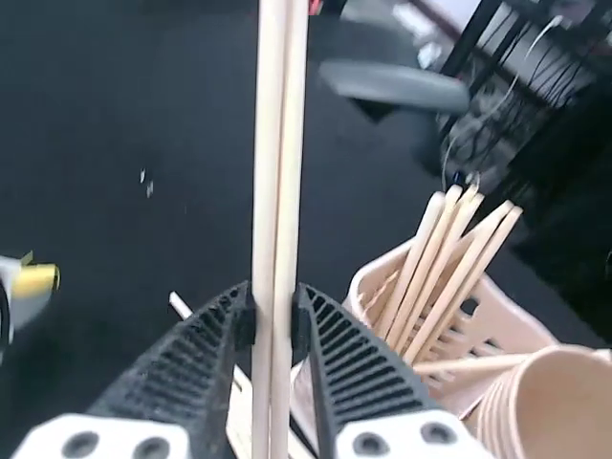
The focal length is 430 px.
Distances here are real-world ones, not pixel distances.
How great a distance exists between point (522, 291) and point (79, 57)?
1.582 feet

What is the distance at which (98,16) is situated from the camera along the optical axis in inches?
18.61

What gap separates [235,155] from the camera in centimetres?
40.8

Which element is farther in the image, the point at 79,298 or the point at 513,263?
the point at 513,263

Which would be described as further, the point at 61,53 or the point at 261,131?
the point at 61,53

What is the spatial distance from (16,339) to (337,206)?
0.267 m

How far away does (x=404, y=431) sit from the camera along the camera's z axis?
0.074 metres

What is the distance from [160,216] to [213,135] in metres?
0.102

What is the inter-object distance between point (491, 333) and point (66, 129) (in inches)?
14.70

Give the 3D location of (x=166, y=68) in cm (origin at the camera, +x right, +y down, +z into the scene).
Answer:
(-13.9, -16.1, 45.3)

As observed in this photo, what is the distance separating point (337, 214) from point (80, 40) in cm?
32.0

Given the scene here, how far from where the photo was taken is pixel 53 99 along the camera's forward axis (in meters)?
0.400

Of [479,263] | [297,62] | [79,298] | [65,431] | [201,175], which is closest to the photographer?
[65,431]

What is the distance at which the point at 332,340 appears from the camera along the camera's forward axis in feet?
0.336

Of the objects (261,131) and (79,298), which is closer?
(261,131)

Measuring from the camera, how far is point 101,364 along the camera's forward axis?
295 millimetres

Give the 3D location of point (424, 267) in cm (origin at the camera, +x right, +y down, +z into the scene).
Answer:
(6.4, 2.3, 22.5)

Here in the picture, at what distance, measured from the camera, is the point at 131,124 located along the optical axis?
0.402 meters

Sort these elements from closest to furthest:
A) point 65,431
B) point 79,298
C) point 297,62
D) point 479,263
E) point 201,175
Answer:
point 65,431 → point 297,62 → point 479,263 → point 79,298 → point 201,175

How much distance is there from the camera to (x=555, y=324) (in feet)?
1.269

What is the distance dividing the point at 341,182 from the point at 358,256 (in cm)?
8.1

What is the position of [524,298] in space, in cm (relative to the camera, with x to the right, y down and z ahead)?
(20.3, 6.8, 39.5)

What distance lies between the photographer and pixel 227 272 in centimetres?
34.6
